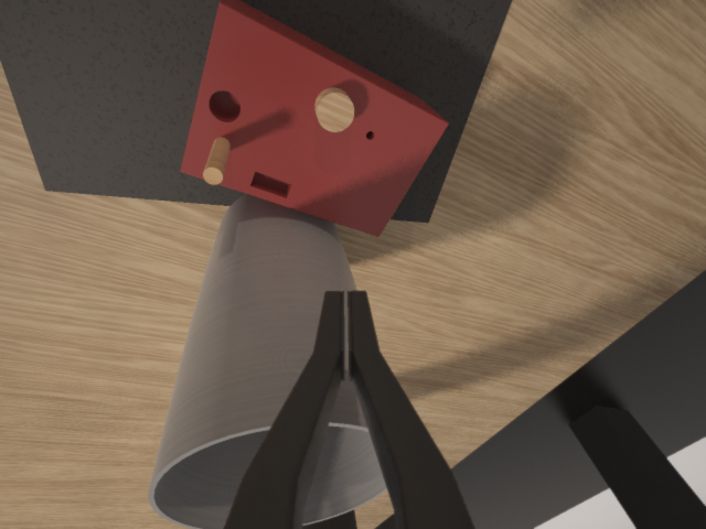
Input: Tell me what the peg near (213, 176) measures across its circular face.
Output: 0.8 centimetres
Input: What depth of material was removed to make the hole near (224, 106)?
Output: 1.1 centimetres
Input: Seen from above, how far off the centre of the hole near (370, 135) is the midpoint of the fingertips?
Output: 3.4 centimetres
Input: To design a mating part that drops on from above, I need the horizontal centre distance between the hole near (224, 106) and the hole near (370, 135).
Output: 7.7 centimetres
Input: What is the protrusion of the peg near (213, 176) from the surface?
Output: 3.8 centimetres
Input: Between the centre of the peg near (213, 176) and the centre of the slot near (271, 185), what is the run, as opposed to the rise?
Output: 3.3 centimetres
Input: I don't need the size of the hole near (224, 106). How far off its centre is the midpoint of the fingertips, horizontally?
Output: 5.1 centimetres
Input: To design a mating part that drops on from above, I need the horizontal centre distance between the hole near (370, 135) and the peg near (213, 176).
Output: 8.0 centimetres
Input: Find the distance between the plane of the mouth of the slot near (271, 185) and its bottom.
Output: 0.8 centimetres
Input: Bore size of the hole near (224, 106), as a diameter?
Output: 1.5 centimetres
